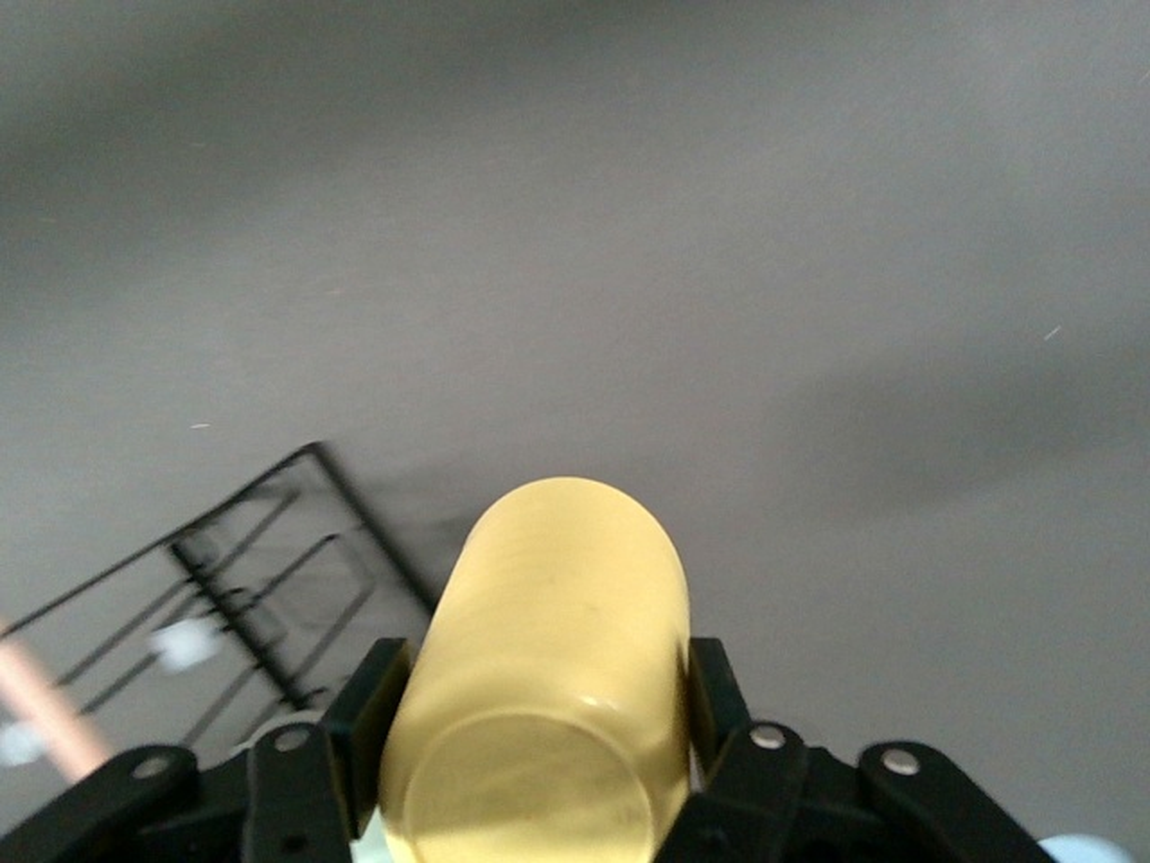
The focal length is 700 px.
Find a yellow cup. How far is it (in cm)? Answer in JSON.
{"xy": [536, 747], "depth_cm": 11.9}
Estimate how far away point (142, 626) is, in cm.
48.3
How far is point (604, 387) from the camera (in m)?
0.396
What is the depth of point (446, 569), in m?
0.439
